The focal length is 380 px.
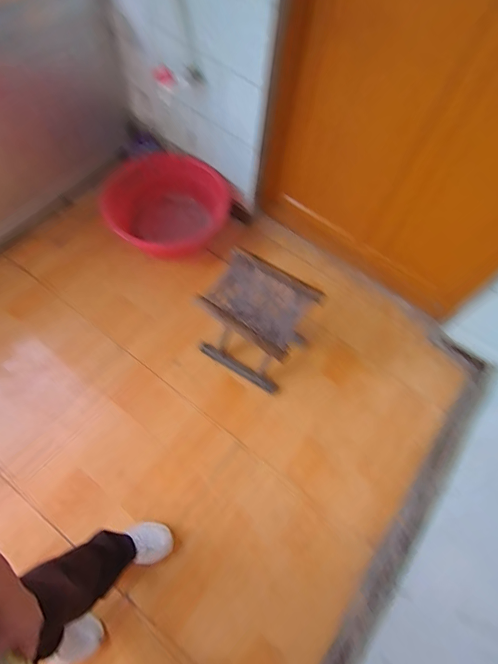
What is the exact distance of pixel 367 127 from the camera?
1.117 metres

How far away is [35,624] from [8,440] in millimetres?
858

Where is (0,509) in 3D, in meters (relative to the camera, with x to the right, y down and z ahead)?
(-0.678, 0.484, 1.033)

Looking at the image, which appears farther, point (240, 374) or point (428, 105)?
point (240, 374)

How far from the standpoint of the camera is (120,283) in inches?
54.61

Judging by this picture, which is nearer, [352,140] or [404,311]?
[352,140]

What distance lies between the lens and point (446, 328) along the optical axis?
1.298m

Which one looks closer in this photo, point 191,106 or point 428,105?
point 428,105

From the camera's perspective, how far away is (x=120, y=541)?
97.1 centimetres

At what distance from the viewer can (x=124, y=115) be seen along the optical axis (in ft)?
4.651

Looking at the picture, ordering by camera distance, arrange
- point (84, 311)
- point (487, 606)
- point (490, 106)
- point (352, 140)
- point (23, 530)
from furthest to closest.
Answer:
point (84, 311)
point (352, 140)
point (23, 530)
point (490, 106)
point (487, 606)

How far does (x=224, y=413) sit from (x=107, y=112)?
1.160m

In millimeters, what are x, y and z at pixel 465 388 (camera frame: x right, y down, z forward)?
(706, 184, 1240)

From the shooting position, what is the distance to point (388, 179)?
3.928 ft

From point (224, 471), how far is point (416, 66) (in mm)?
1189

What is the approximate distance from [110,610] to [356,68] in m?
1.544

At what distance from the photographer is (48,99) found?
4.047ft

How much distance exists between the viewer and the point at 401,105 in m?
1.025

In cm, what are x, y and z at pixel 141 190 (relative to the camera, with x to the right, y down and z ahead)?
(-44.7, -58.8, 157.6)

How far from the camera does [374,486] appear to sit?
1109 mm

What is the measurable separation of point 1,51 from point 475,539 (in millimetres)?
1741

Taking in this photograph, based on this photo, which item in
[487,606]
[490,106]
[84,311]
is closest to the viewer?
[487,606]

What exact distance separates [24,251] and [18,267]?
67 mm
